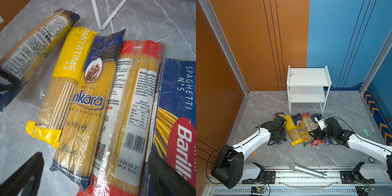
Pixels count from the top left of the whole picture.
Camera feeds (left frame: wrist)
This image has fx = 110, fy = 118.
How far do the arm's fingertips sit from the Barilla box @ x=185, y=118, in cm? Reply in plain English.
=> The gap is 12.7 cm.
